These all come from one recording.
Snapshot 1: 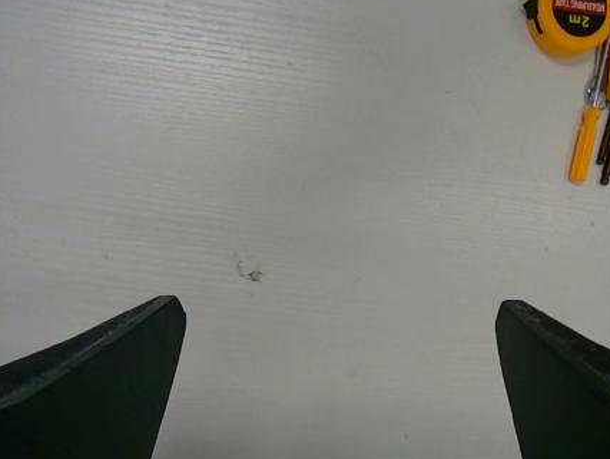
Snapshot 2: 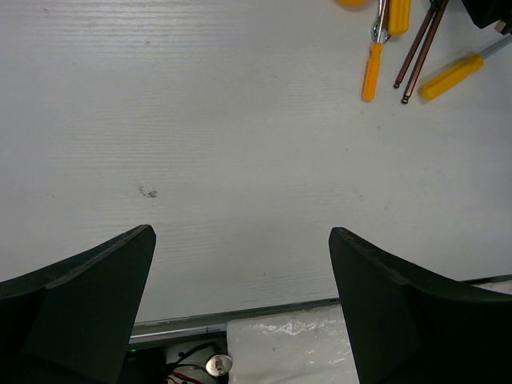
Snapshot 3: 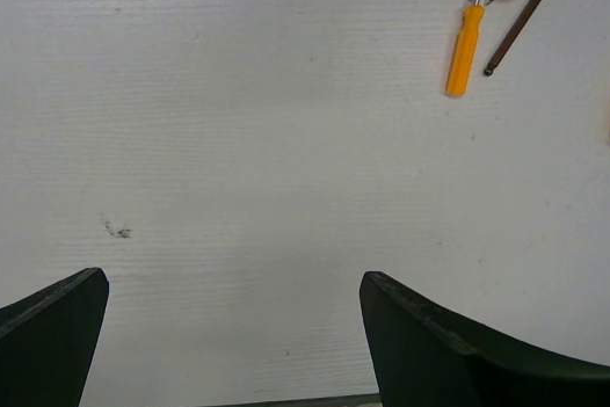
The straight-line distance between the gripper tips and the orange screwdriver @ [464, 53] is 21.4 cm.
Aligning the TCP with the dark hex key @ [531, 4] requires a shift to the right.
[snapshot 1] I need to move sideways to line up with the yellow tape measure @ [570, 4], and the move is 13.9 cm to the right.
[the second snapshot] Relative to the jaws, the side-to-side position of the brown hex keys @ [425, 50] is 17.1 cm to the right.
